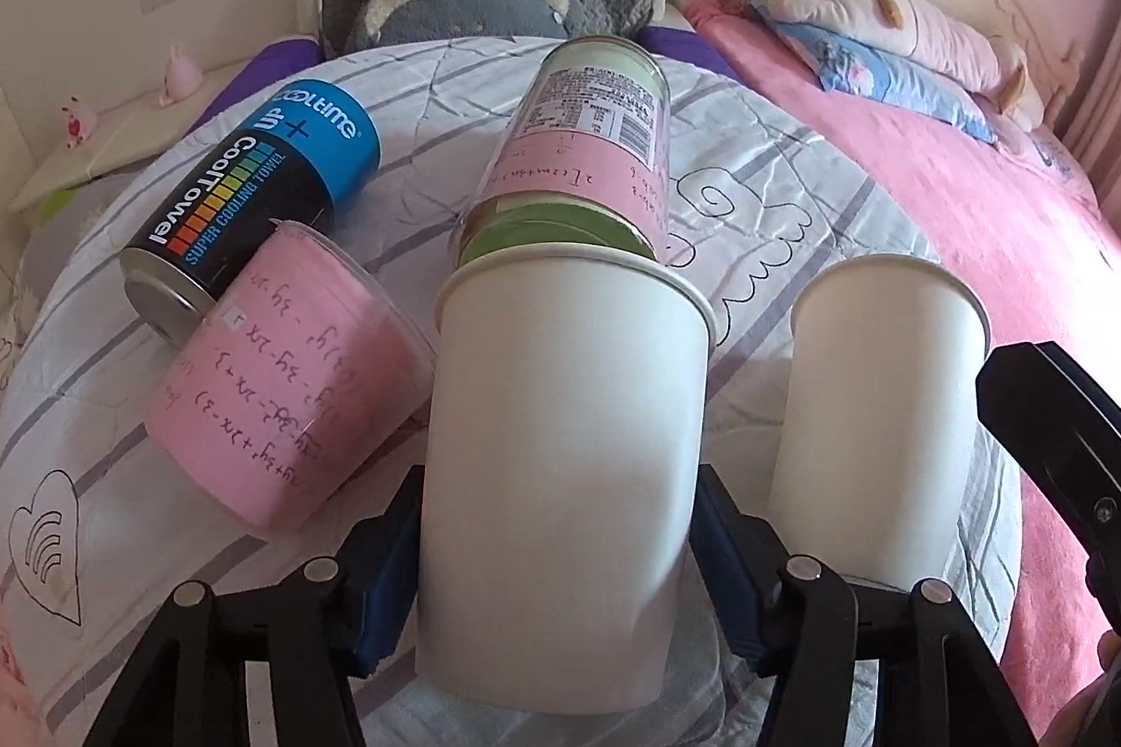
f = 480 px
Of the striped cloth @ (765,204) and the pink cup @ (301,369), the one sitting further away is the striped cloth.
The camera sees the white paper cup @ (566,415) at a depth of 8.7cm.
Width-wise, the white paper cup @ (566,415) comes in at 5.6cm.
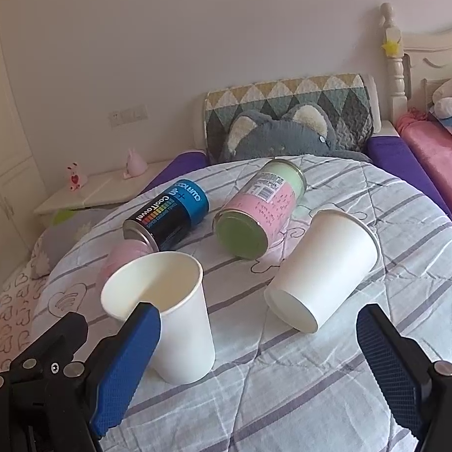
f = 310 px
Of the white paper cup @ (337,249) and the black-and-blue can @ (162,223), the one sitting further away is the black-and-blue can.
